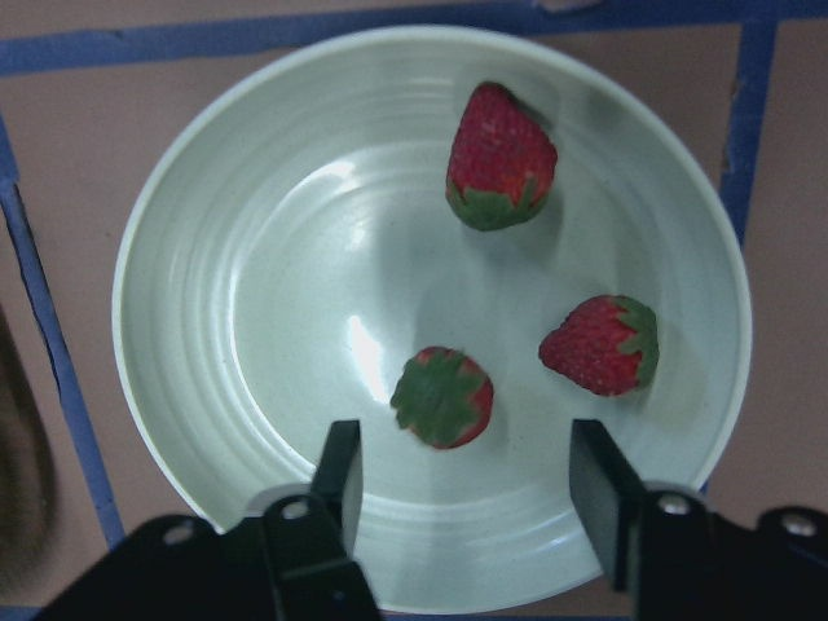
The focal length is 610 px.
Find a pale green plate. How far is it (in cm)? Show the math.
Location: (196, 298)
Endpoints: (152, 173), (720, 453)
Span in pixels = √((720 − 152)² + (453 − 173)²) = 633 px
Physical span ≈ 19.0 cm
Distance = focal length × physical span / span in pixels = 610 × 19.0 / 633 = 18.3 cm
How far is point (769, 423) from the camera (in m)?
0.216
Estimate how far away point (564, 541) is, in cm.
22.1
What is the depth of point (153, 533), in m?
0.100
